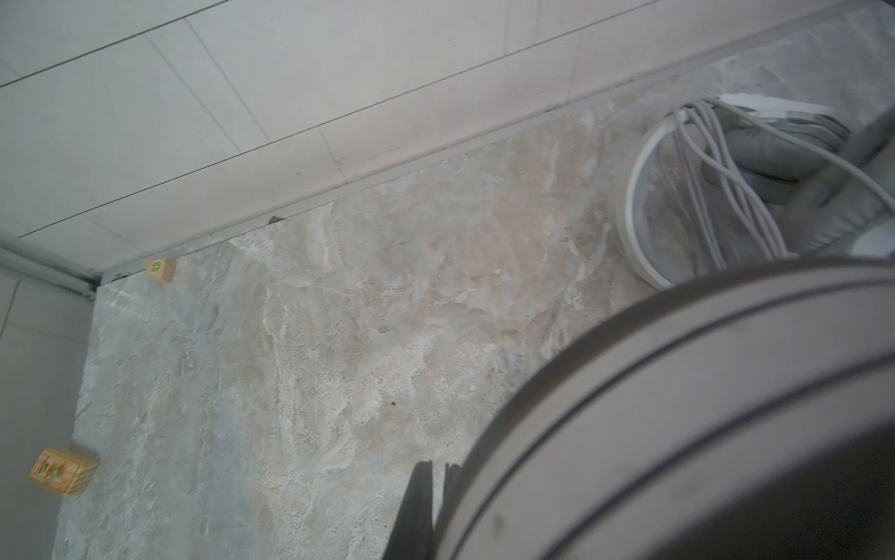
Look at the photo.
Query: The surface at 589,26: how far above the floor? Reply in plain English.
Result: It's 6.9 cm up.
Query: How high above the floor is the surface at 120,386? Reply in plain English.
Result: It's 0.0 cm up.
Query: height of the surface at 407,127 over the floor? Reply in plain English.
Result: Its height is 2.9 cm.
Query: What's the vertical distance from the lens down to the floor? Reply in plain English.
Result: The camera is at 31.9 cm.
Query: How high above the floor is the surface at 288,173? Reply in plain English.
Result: It's 2.6 cm up.
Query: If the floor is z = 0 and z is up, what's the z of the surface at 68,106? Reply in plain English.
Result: Its height is 16.7 cm.
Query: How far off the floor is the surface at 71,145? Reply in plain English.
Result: It's 13.8 cm up.
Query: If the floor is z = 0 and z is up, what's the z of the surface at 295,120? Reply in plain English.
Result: It's 8.4 cm up.
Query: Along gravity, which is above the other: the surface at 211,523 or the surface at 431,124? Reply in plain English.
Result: The surface at 431,124 is higher.
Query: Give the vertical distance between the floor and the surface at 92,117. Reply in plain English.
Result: Its height is 15.3 cm.
